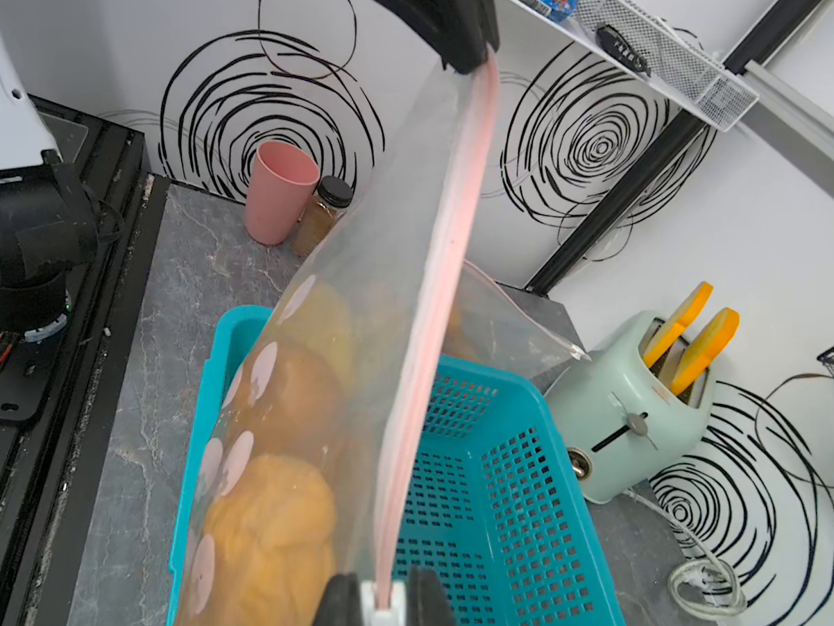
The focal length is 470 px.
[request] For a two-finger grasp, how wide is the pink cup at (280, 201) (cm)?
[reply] 7.2
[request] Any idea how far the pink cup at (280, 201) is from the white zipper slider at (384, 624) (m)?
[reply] 0.527
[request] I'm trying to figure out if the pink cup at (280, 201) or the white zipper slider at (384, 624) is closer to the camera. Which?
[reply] white zipper slider
